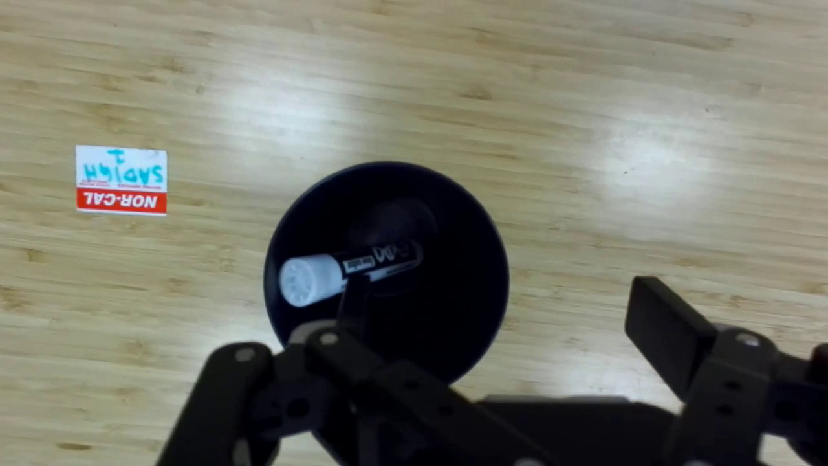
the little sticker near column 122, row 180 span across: 5.1 centimeters
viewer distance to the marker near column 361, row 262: 20.1 centimeters
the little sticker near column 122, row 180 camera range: 27.3 centimeters
